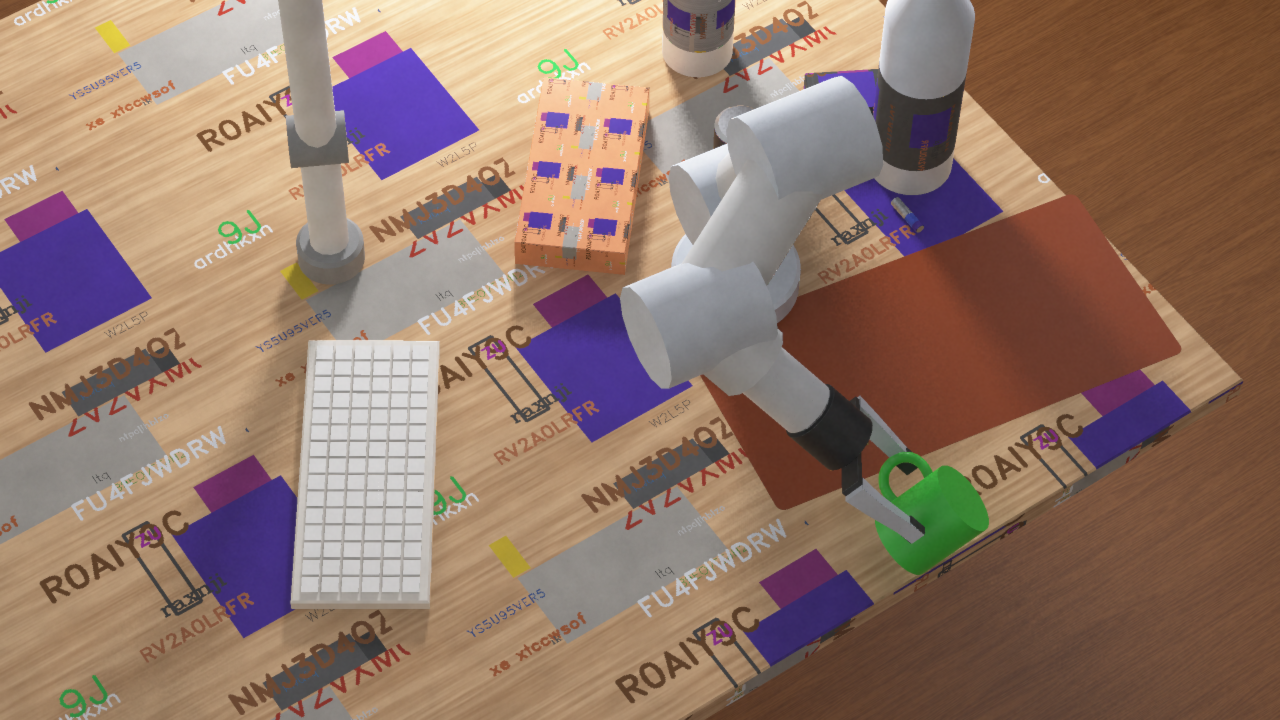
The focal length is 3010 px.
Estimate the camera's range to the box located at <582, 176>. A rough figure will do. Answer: about 3.1 metres
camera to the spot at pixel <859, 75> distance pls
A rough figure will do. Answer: about 3.2 metres
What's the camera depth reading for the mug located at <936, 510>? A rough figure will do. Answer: about 2.8 metres
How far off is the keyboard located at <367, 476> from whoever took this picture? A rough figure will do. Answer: about 2.9 metres
